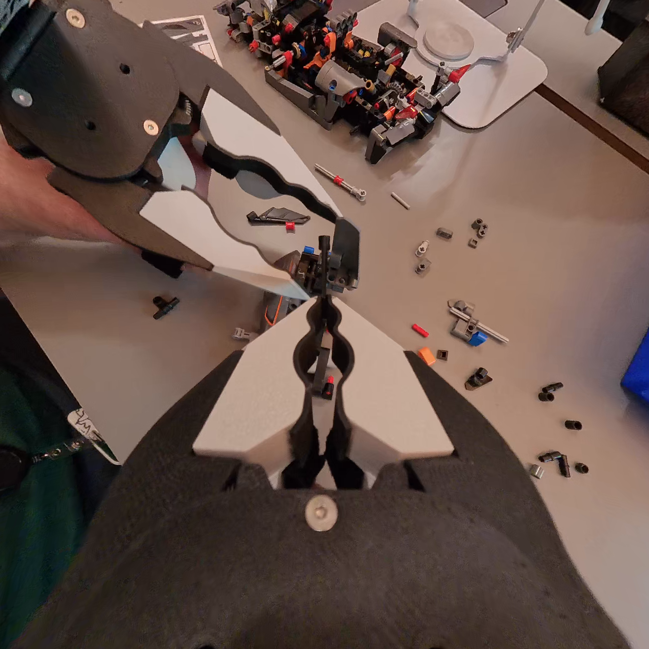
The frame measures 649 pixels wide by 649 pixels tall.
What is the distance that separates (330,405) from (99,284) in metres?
0.225

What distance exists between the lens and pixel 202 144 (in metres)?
0.157

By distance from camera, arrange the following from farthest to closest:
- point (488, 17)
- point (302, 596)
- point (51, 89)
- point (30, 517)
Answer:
point (488, 17) > point (30, 517) > point (51, 89) > point (302, 596)

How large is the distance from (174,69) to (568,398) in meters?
0.354

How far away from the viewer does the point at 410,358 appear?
0.301ft

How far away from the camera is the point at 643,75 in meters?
0.298

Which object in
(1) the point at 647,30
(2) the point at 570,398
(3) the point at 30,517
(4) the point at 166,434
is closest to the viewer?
(4) the point at 166,434

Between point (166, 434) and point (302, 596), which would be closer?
point (302, 596)

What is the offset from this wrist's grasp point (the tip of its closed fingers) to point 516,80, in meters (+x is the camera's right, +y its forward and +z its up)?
(0.235, 0.181, 0.284)

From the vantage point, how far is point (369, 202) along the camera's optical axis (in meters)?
0.279

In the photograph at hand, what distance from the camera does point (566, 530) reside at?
0.206 m

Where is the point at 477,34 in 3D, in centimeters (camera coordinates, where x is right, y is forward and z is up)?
(19.7, 35.0, 37.2)

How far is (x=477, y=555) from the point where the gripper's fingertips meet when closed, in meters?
0.123

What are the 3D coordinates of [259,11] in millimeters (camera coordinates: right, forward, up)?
(-68, 285, 327)

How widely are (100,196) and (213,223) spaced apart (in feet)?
0.158

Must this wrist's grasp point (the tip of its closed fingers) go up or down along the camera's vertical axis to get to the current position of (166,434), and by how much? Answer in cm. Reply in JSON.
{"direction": "down", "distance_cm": 4.2}

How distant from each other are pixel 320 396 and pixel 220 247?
0.134 meters

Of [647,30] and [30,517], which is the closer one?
[30,517]

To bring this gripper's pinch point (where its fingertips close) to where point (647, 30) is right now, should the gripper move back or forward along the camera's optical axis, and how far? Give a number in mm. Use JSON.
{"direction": "forward", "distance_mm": 145}

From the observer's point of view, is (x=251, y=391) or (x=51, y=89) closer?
(x=251, y=391)

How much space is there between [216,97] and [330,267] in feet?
0.355

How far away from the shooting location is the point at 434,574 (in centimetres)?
4.3

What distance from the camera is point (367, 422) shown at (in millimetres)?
70

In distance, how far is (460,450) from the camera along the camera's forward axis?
0.211 ft

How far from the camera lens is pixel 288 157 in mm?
161

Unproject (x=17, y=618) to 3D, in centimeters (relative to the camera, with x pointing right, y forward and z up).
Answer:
(-18.0, 16.0, -17.3)

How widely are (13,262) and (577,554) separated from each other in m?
0.513
